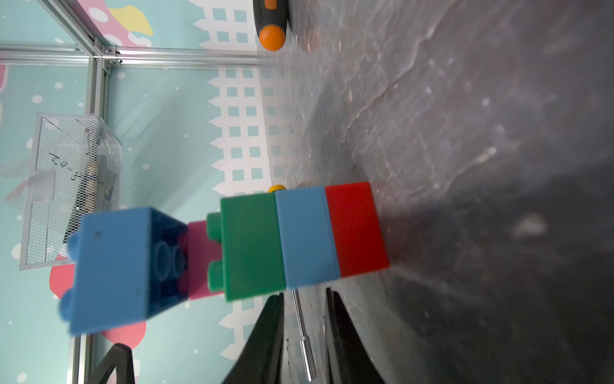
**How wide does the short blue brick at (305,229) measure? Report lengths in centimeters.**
Probably around 1.8 centimeters.

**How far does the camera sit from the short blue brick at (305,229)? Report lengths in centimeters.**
The camera is 7.5 centimeters from the short blue brick at (305,229).

